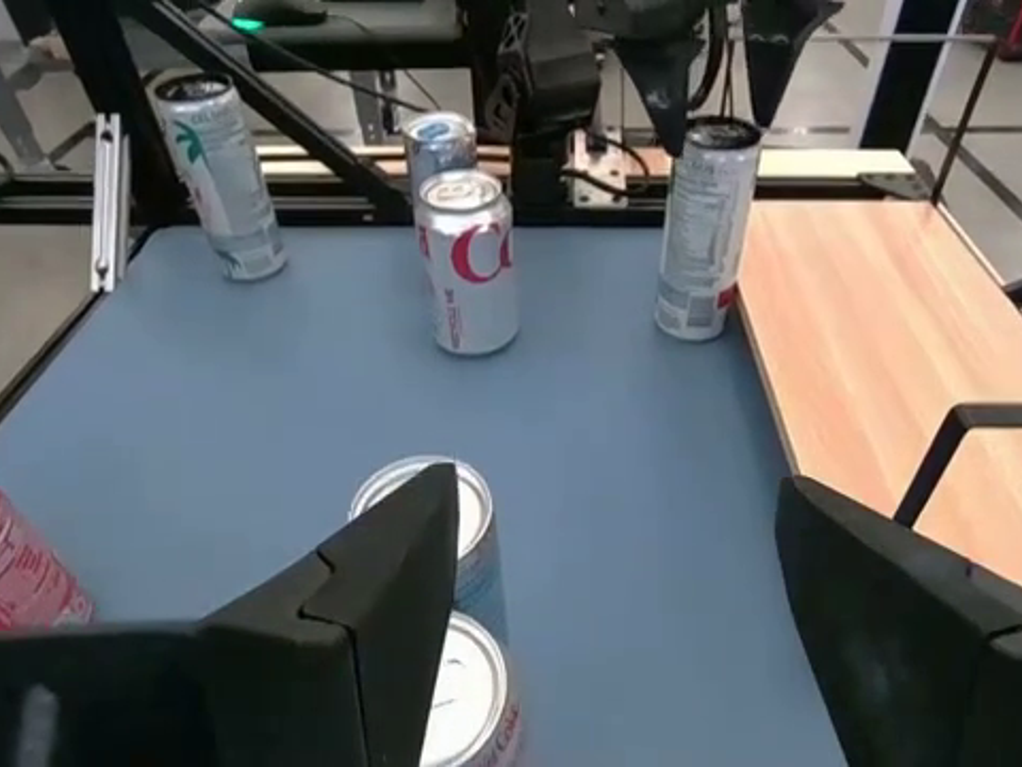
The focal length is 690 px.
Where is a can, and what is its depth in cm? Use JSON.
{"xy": [714, 171], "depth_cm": 44.3}
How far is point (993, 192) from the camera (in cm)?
252.0
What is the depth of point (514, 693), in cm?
22.3
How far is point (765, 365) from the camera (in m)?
0.449
